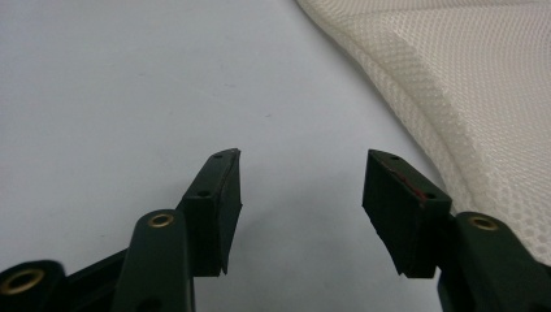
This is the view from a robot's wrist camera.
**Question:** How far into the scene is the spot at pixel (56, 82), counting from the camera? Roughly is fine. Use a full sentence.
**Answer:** The distance between the lens and the spot at pixel (56, 82) is 16 cm.

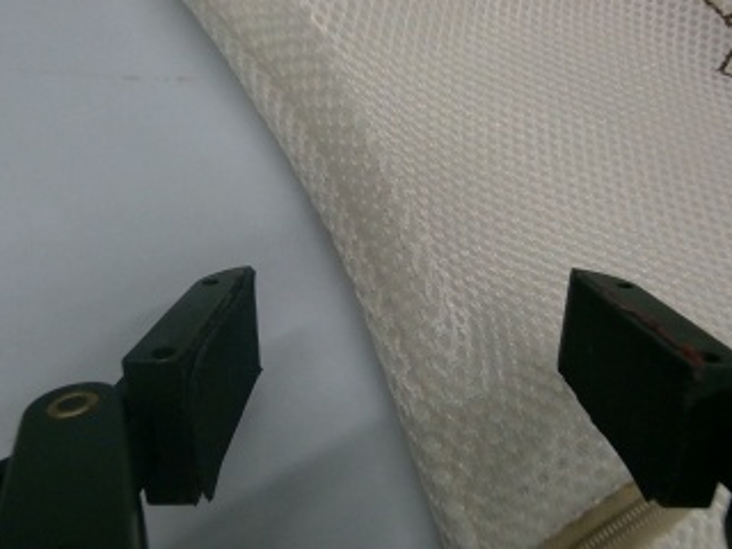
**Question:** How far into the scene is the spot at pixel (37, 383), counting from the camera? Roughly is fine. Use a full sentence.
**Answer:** The distance between the lens and the spot at pixel (37, 383) is 11 cm.

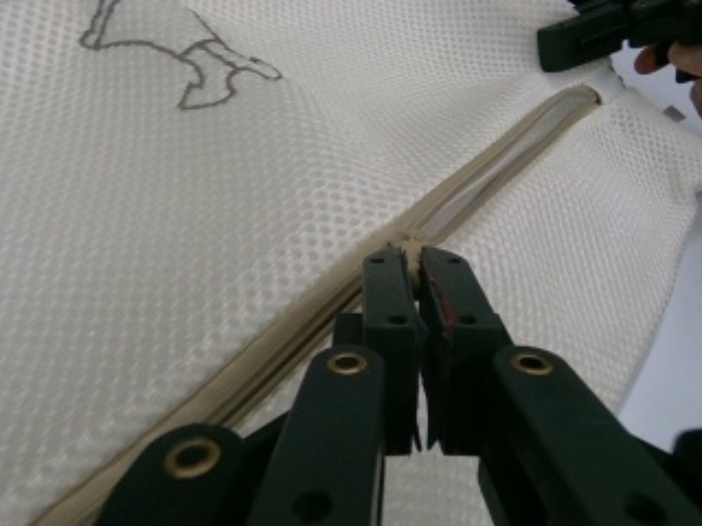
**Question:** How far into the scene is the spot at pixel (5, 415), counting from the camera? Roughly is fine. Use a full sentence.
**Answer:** The distance between the lens and the spot at pixel (5, 415) is 10 cm.

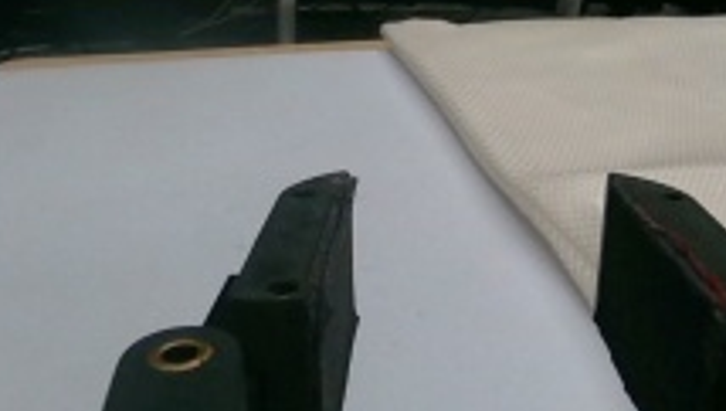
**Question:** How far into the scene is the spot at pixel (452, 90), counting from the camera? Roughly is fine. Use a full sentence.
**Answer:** The distance between the lens and the spot at pixel (452, 90) is 42 cm.

